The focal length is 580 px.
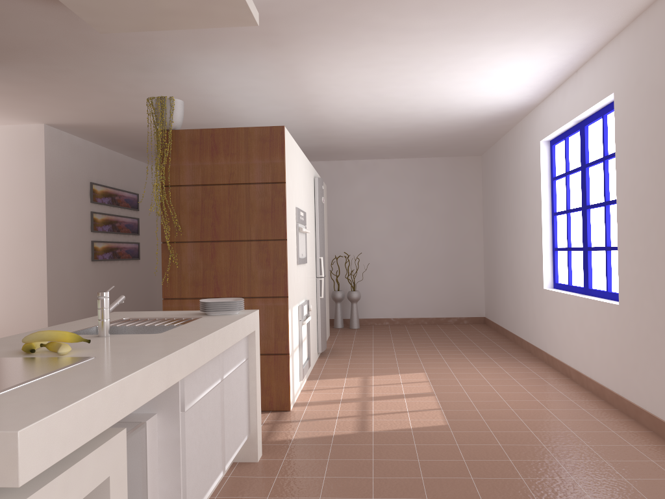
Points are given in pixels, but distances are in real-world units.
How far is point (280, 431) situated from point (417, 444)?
2.81ft

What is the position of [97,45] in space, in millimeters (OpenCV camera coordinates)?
(-1551, -1341, 3793)

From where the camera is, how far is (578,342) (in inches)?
183

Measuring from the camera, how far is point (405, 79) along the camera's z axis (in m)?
4.69

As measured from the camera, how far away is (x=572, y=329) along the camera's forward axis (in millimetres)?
4799

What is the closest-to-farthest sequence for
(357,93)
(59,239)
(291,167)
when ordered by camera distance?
(291,167), (357,93), (59,239)

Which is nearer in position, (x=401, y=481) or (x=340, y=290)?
(x=401, y=481)

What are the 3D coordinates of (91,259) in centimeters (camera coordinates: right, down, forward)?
(-288, 12, 688)

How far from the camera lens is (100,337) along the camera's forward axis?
7.19 feet

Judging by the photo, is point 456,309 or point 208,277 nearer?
point 208,277

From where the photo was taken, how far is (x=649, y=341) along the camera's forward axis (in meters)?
3.46

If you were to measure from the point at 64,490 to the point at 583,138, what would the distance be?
4.59m

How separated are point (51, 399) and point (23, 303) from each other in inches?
212

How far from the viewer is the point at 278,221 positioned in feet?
13.2

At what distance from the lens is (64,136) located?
6.34 metres

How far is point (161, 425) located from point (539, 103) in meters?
4.83

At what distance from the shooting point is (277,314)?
4.03 m

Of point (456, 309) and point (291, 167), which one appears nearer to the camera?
point (291, 167)

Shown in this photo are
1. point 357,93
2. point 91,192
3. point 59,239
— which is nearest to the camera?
point 357,93

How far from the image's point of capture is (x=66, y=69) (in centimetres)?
426

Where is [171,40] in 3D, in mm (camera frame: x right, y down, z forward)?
(-1041, -1352, 3730)

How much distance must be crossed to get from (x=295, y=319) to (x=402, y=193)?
468 centimetres

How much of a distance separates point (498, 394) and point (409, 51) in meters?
2.61
